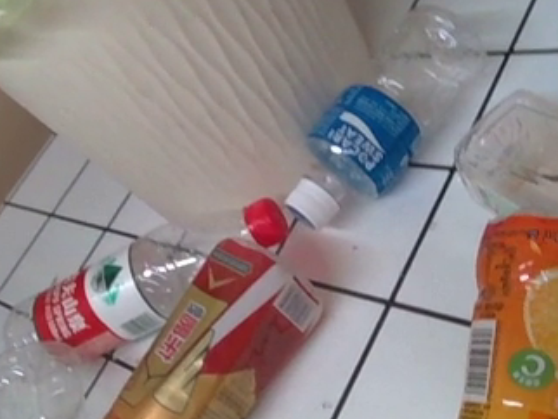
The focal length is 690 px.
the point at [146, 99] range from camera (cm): 41
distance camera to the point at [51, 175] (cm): 72
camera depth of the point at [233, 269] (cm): 40
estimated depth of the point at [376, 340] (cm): 40
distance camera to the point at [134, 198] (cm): 61
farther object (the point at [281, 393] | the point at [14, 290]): point at [14, 290]
